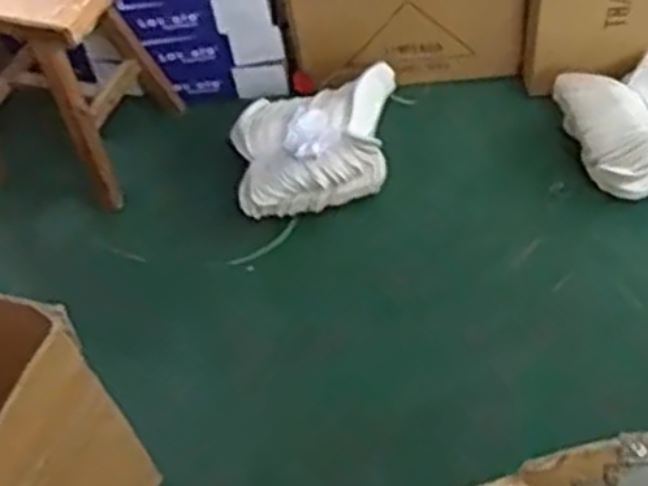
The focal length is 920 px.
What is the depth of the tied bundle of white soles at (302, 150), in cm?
190.4
